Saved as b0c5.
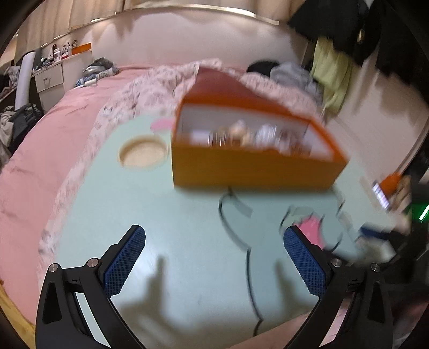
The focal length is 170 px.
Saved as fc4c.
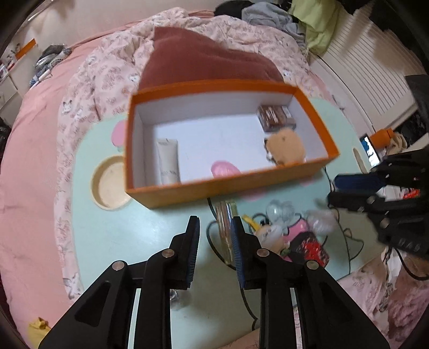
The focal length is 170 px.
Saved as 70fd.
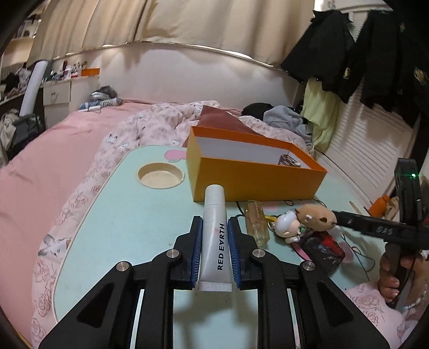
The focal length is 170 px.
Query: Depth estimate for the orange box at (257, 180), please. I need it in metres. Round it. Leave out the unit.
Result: 0.22
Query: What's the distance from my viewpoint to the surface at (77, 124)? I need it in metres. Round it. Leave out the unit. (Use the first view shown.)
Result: 0.50
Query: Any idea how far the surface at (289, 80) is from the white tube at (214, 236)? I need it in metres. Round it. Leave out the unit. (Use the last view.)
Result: 1.61
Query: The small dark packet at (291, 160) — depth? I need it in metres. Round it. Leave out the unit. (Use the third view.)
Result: 0.28
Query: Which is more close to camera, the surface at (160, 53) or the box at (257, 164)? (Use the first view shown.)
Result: box at (257, 164)
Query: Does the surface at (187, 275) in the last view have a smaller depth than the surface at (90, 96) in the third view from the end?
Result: yes
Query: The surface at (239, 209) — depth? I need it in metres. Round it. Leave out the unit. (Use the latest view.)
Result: 0.22
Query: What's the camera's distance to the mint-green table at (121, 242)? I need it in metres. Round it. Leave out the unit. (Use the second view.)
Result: 0.16
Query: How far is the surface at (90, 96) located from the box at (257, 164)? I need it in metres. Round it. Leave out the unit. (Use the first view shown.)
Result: 1.06
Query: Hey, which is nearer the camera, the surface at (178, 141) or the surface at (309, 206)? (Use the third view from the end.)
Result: surface at (178, 141)
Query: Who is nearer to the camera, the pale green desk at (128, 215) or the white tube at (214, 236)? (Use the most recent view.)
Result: white tube
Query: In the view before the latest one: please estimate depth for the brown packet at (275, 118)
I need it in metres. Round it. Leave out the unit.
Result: 0.23
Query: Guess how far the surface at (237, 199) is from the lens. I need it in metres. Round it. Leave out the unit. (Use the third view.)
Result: 0.24
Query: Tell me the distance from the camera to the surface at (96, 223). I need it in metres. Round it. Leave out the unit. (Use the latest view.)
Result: 0.15
